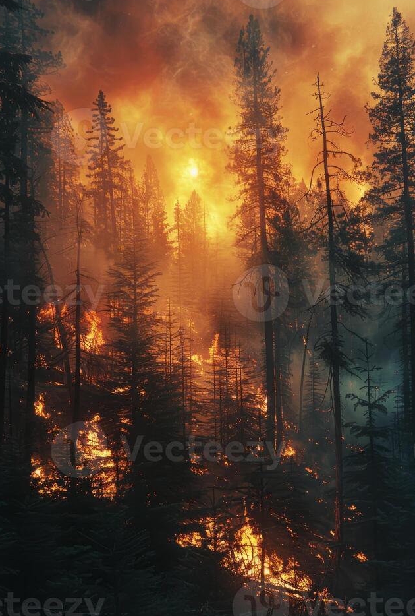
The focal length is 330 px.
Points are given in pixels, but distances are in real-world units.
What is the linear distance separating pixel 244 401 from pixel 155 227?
46.0m

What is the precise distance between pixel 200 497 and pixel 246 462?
1101 centimetres

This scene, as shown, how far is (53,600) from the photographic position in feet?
18.8

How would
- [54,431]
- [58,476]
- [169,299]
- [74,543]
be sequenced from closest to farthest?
[74,543], [58,476], [54,431], [169,299]

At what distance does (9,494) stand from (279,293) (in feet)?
56.4

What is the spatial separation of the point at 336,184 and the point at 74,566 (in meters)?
16.0

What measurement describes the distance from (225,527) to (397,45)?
26.2m

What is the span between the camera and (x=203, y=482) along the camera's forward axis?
1869 centimetres

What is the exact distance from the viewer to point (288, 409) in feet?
125

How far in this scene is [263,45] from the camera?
20.0 metres

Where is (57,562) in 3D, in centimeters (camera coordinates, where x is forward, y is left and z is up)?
(614, 275, -466)

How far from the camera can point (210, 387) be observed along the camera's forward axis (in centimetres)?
3697

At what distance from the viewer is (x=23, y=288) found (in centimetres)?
1706

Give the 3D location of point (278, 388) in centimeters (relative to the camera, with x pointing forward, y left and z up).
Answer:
(2723, -579, -653)

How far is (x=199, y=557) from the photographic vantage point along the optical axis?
10503 mm

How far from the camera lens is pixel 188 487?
14397 mm

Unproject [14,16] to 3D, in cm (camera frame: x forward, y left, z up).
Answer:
(2213, 1313, 1987)

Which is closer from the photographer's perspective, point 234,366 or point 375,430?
point 375,430

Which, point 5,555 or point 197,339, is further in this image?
point 197,339

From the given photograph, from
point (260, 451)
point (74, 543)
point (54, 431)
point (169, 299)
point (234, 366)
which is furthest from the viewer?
point (169, 299)

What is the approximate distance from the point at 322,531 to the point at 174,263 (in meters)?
44.4

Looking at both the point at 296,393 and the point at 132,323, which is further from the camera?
the point at 296,393

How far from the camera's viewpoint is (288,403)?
39417 millimetres
